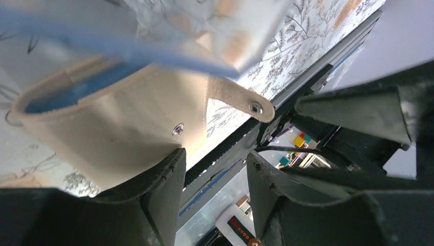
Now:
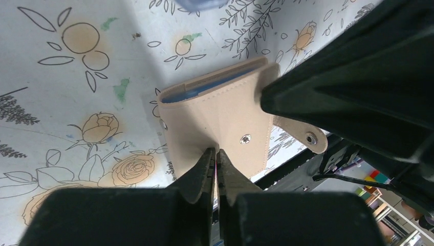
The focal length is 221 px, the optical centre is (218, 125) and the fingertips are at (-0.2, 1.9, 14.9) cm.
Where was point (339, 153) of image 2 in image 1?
[274, 123]
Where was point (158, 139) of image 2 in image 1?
[34, 153]
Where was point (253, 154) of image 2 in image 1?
[188, 140]
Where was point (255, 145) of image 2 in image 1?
[190, 132]
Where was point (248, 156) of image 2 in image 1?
[184, 142]
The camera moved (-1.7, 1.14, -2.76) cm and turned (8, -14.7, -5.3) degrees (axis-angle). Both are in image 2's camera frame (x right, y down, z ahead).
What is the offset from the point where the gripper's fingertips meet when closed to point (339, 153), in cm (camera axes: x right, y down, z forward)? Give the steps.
Same point in image 1: (274, 123)
Lens distortion: small
With the camera's turn undone = (274, 123) rotated by (-8, 14.7, 5.3) degrees = (340, 164)
Parallax in y = 164 − 153 = 11 px
Pixels from centre = 164 − 125 = 39 px
Depth = (focal length × move down − pixels from centre × move ahead) ÷ parallax = (221 × 1.14 − 39 × (-2.76)) ÷ 11 = (251.94 − (-107.64)) ÷ 11 = 359.58 ÷ 11 = 32.7 cm
Right of the camera ≈ 18.1 cm
Down from the camera ≈ 4.2 cm
From the fingertips = (right, down, depth) − fingertips = (18.1, 4.2, 32.7) − (-0.2, 1.9, 14.9) = (18.3, 2.3, 17.8) cm
Between the fingers? no
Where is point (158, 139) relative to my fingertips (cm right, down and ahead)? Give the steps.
Same point in image 1: (34, 153)
Lens distortion: small
With the camera's turn undone = (34, 153) rotated by (-8, 14.7, 5.3) degrees = (109, 166)
Parallax in x = 109 − 158 = -49 px
Pixels from centre = 109 − 218 = -109 px
Depth = (focal length × move right − pixels from centre × move ahead) ÷ parallax = (221 × (-1.7) − (-109) × (-2.76)) ÷ (-49) = (-375.7 − 300.84) ÷ (-49) = -676.54 ÷ (-49) = 13.8 cm
Right of the camera = (x − centre x) × depth ÷ focal length = (158 − 218) × 13.8 ÷ 221 = -3.7 cm
Down from the camera = (y − centre y) × depth ÷ focal length = (139 − 125) × 13.8 ÷ 221 = 0.9 cm
From the fingertips = (right, down, depth) − fingertips = (-3.7, 0.9, 13.8) − (-0.2, 1.9, 14.9) = (-3.5, -1.0, -1.1) cm
Between the fingers? maybe
